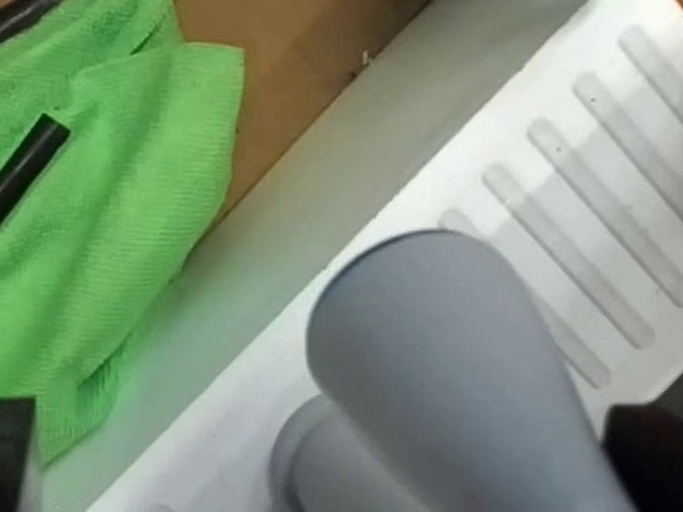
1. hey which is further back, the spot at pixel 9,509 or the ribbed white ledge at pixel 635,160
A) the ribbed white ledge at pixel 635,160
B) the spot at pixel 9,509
A) the ribbed white ledge at pixel 635,160
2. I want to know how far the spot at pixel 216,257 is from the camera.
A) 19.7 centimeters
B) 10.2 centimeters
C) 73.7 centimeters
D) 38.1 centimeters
D) 38.1 centimeters
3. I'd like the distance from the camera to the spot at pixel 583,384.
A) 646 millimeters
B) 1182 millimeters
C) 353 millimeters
C) 353 millimeters
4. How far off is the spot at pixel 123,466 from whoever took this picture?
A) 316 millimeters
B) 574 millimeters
A) 316 millimeters
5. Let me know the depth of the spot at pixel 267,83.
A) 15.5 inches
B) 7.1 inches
A) 15.5 inches
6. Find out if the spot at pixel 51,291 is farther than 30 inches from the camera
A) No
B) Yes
A) No
